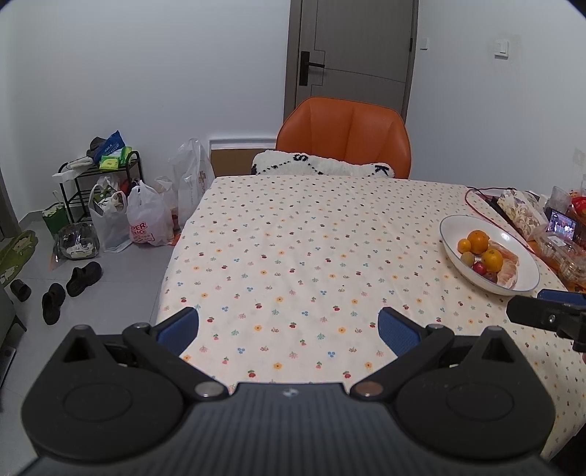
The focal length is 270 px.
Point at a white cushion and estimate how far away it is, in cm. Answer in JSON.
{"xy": [322, 165], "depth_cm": 87.5}
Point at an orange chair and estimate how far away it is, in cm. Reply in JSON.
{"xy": [344, 136], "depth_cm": 93.1}
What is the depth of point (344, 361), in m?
0.25
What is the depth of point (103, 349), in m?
0.07
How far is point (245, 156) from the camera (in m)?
1.70
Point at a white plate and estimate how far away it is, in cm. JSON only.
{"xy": [454, 223], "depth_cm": 43.1}
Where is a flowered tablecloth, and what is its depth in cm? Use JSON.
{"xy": [311, 256], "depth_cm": 38.3}
